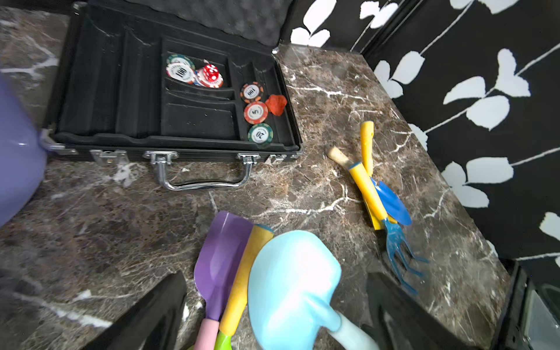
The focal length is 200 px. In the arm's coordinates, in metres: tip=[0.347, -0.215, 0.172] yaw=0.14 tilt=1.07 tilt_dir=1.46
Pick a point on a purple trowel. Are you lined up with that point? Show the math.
Purple trowel: pixel (221, 257)
Spot straight below the gripper: (250, 284)
Offset right in the picture ≈ -0.001 m
Offset up in the picture ≈ 0.029 m
Picture right, in the arm's axes = (cos(yaw), sin(yaw)) = (cos(0.14), sin(0.14)) = (0.990, 0.140)
Picture up, in the arm's axes = (-sin(yaw), cos(yaw)) = (-0.140, 0.990)
Move = offset right × picture right + offset up × picture up = -0.001 × (0.990, 0.140) + 0.029 × (-0.140, 0.990) = (-0.005, 0.029) m
Target = tip + move = (0.347, -0.215) + (-0.005, 0.029) = (0.342, -0.186) m
Length of the move = √((-0.005)² + 0.029²) = 0.029 m
Lined up (within 0.02 m)? 0.029 ≥ 0.02, so no
